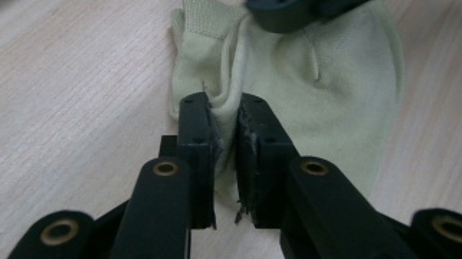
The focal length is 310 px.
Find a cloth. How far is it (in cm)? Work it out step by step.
Position in the image: (324, 71)
Edges: (172, 92), (399, 96)
Size in the image = √((399 − 172)² + (96 − 92)²) = 227 px
Actual size ≈ 9.6 cm
Distance = focal length × actual size ÷ size in the image = 310 × 9.6 ÷ 227 = 13.1 cm
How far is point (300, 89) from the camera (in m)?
0.122
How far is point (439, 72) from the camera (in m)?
0.156
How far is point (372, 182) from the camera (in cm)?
11.7
